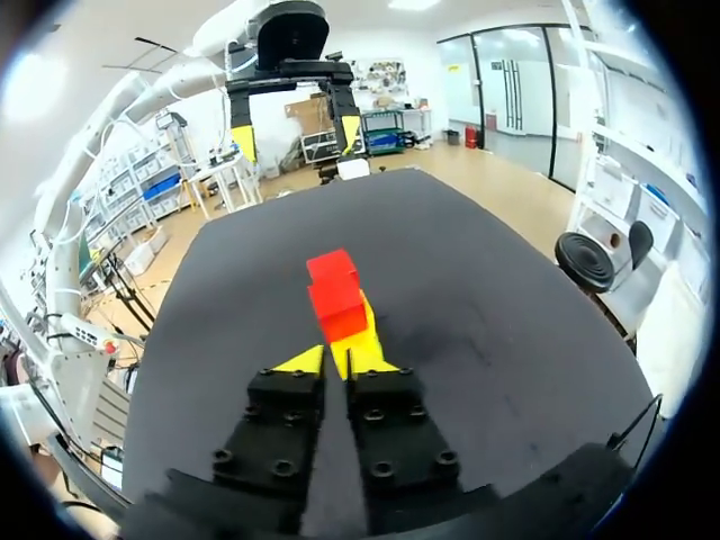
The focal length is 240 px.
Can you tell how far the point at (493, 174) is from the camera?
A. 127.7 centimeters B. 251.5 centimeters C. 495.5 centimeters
B. 251.5 centimeters
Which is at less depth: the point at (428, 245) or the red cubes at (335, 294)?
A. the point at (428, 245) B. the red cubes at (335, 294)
B. the red cubes at (335, 294)
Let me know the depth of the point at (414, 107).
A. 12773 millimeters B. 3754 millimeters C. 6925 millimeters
B. 3754 millimeters
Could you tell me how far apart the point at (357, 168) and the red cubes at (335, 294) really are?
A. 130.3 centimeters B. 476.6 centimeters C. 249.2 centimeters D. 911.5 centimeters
C. 249.2 centimeters
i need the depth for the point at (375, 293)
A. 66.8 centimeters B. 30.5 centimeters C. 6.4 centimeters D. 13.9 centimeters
B. 30.5 centimeters
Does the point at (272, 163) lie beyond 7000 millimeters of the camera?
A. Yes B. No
B. No
